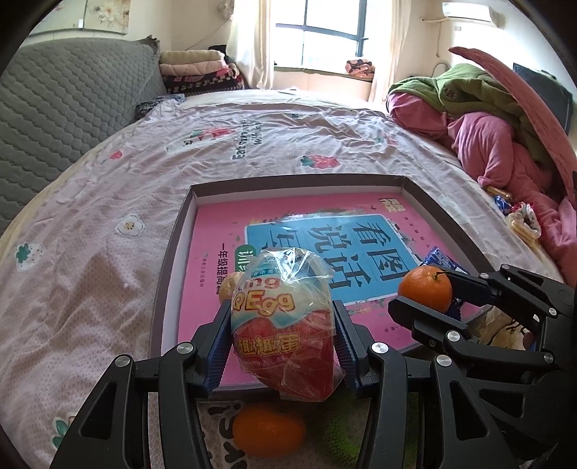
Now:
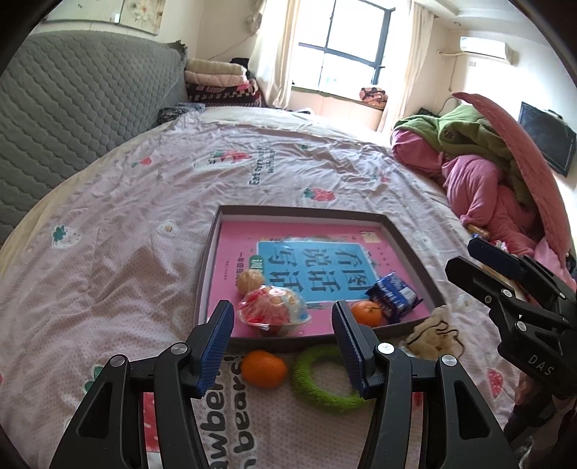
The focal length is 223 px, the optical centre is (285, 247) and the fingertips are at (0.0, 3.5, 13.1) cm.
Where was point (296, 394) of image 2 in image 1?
[325, 461]
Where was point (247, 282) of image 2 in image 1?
[231, 288]
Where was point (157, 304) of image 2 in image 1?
[117, 331]
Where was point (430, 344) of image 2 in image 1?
[501, 346]
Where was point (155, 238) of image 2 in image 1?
[112, 240]
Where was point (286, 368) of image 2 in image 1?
[306, 431]
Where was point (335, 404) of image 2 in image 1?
out of view
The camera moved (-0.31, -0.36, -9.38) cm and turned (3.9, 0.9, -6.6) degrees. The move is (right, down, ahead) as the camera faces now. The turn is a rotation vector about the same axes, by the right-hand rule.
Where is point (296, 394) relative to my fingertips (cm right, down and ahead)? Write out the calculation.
In image 1: (325, 461)
Lens distortion: too large to triangulate
Estimated depth ≈ 17.2 cm
Right of the camera ≈ 1.0 cm
Down from the camera ≈ 13.5 cm
From the fingertips = (right, down, depth) - fingertips = (1.0, 13.5, 17.2) - (0.0, 3.5, 13.1) = (1.0, 10.0, 4.1) cm
Would the fingertips close on that exact spot? no
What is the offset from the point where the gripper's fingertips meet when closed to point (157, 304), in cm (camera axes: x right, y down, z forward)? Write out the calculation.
In image 1: (117, 331)
Lens distortion: too large to triangulate
Estimated depth ≈ 22.7 cm
Right of the camera ≈ -15.1 cm
Down from the camera ≈ 6.8 cm
From the fingertips = (right, down, depth) - fingertips = (-15.1, 6.8, 22.7) - (0.0, 3.5, 13.1) = (-15.1, 3.3, 9.6) cm
Would the fingertips close on that exact spot? no
